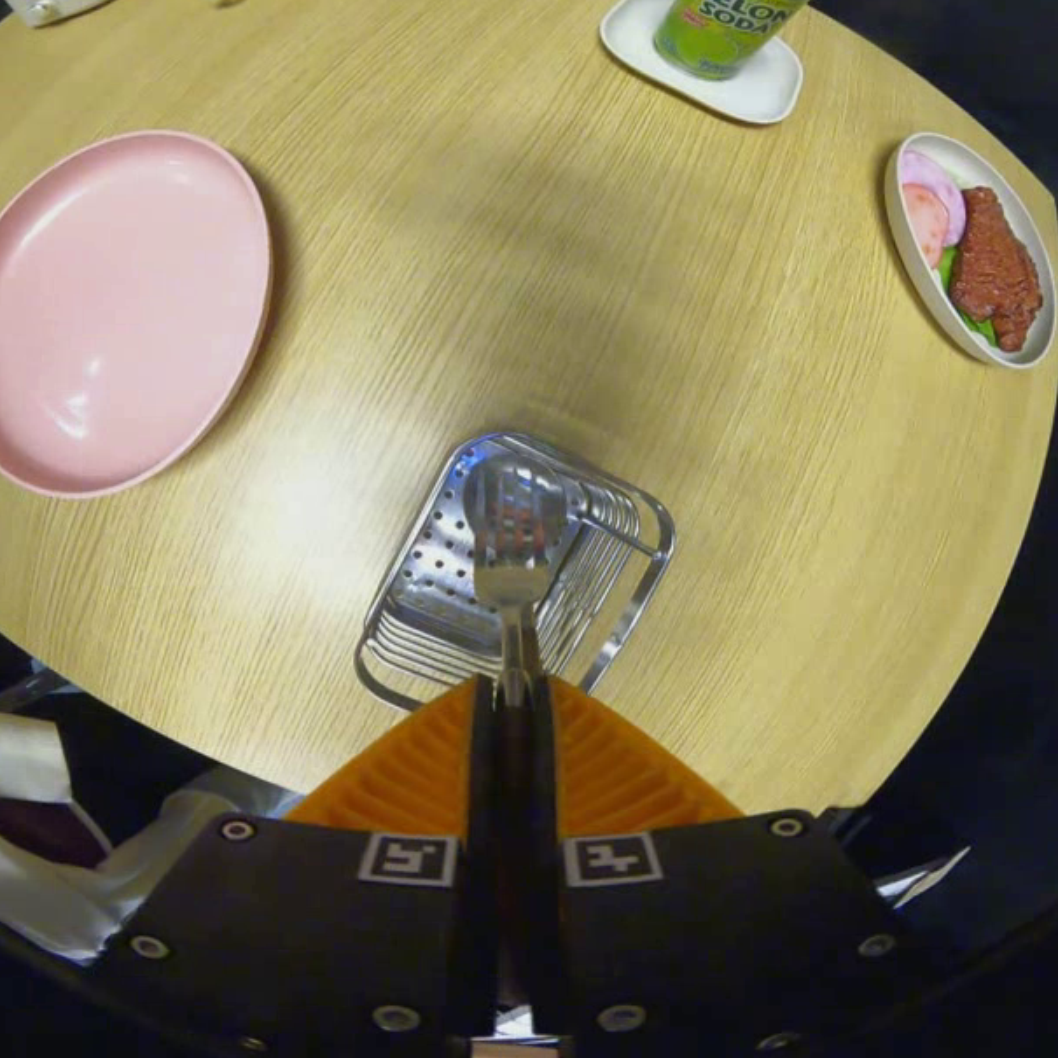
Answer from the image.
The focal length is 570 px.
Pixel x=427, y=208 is 0.0 cm above the table.
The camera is 25.7 cm above the table.
